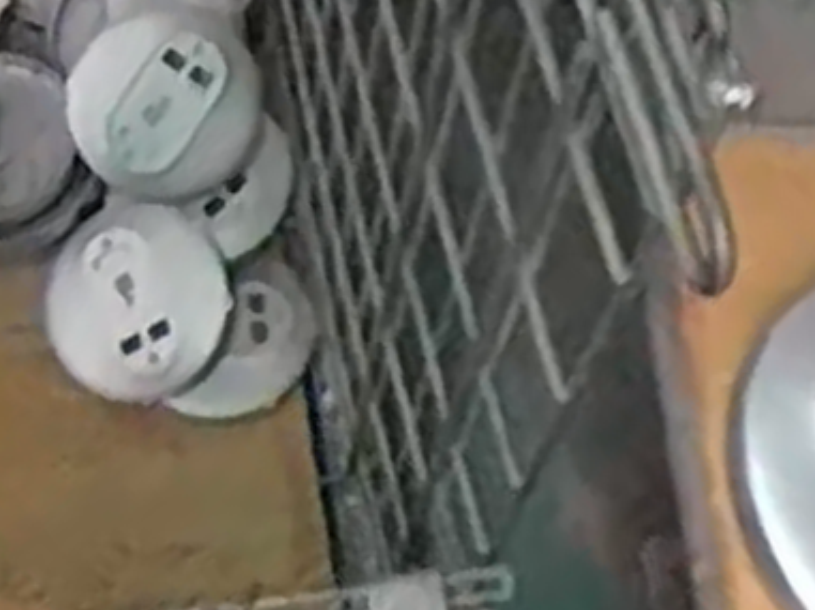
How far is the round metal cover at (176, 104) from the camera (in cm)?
112.0
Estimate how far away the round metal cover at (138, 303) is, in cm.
111.1
